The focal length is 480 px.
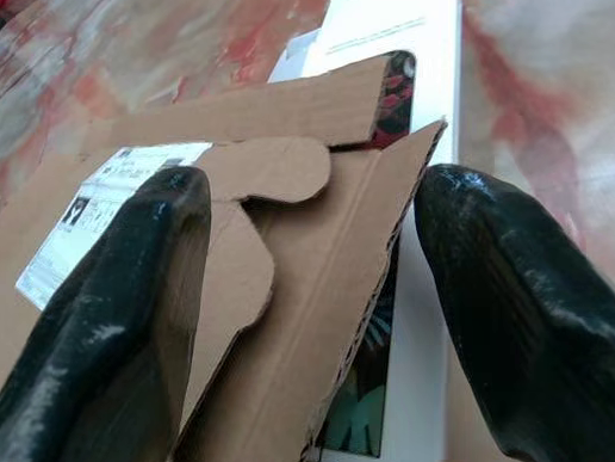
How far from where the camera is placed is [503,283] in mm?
68

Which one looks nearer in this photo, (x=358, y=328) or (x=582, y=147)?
(x=358, y=328)

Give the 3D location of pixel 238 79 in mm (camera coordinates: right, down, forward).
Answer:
(-39, -85, 266)

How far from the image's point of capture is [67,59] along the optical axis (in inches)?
18.76

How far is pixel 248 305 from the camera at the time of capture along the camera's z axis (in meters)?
0.119

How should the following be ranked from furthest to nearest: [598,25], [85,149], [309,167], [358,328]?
[85,149], [598,25], [309,167], [358,328]

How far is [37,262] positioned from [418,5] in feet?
0.652

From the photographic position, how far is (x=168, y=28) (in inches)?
14.62

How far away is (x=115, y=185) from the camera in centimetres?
21.6

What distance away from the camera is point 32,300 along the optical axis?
207 mm

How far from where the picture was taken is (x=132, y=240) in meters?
0.066

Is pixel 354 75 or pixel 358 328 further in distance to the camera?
pixel 354 75

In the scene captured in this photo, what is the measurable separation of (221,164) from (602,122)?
0.120 m

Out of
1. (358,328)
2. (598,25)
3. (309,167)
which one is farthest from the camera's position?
(598,25)

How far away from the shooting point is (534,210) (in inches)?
2.82

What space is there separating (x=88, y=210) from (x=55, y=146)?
177 mm

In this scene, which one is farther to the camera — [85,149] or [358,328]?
[85,149]

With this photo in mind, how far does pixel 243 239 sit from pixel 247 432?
0.050m

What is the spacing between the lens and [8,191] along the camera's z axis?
0.361 m

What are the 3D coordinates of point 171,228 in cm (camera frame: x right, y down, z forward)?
(-2.0, 0.0, 6.9)

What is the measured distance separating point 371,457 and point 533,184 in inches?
3.60

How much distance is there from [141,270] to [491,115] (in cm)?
14.2

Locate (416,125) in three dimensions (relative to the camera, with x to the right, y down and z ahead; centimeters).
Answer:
(3.0, -2.9, 13.4)
